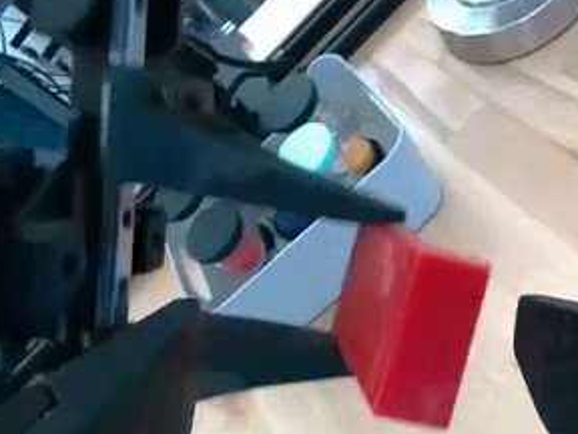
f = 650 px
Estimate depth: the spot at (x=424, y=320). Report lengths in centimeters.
13.6 centimetres
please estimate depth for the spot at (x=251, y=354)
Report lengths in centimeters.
17.8 centimetres
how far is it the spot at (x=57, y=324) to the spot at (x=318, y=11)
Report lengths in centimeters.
55.3 centimetres
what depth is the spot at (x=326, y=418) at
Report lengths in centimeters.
44.4 centimetres
